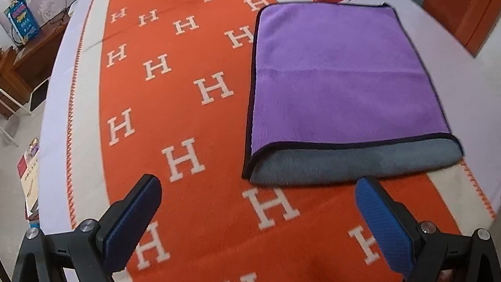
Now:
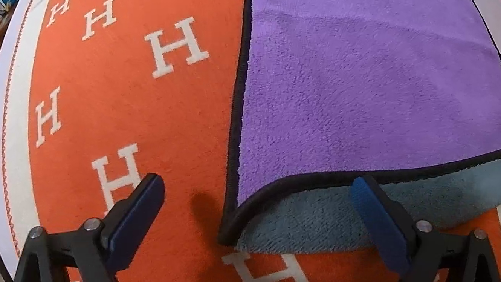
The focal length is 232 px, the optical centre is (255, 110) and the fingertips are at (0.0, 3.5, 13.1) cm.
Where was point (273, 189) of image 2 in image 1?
[267, 148]
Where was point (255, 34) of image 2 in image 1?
[257, 82]
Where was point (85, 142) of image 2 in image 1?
[155, 140]
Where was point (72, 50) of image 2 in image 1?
[137, 85]
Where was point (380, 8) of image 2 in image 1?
[328, 61]
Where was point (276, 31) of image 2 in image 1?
[268, 80]
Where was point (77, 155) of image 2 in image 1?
[148, 147]
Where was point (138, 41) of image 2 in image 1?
[189, 84]
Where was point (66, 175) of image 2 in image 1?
[139, 160]
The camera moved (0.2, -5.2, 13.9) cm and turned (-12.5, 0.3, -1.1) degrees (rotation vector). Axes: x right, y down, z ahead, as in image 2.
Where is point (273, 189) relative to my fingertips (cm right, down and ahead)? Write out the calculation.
Match in image 1: (267, 148)
Lens distortion: small
Corrected for the turn = (267, 148) rotated by (12.5, -0.3, 1.1) degrees = (265, 97)
Shift in y = 97 - 189 = -92 px
Pixels from centre = 97 - 110 = -13 px
Depth = (focal length · move down - pixels from centre · move ahead) / shift = (232 · (-5.2) - (-13) · 13.9) / (-92) = (-1206.4 - (-180.7)) / (-92) = -1025.7 / (-92) = 11.1 cm
Right of the camera = (x - centre x) · depth / focal length = (273 - 255) · 11.1 / 232 = 0.9 cm
Down from the camera = (y - centre y) · depth / focal length = (189 - 110) · 11.1 / 232 = 3.8 cm
Offset = (right, down, depth) - fingertips = (0.9, 3.8, 11.1) - (0.0, 3.5, 13.1) = (0.9, 0.3, -2.0) cm
If I closed now, would that point be between the fingertips? yes
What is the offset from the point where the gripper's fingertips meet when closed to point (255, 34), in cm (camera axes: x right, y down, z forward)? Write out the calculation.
Match in image 1: (257, 82)
Lens distortion: small
Corrected for the turn = (257, 82) rotated by (12.5, -0.3, 1.1) degrees = (257, 28)
Shift in y = 28 - 34 = -6 px, too small to triangulate
Estimated depth ≈ 15.9 cm
Right of the camera ≈ -0.1 cm
Down from the camera ≈ -5.4 cm
Offset = (right, down, depth) - fingertips = (-0.1, -5.4, 15.9) - (0.0, 3.5, 13.1) = (-0.1, -8.9, 2.8) cm
If I closed now, would that point be between the fingertips? no
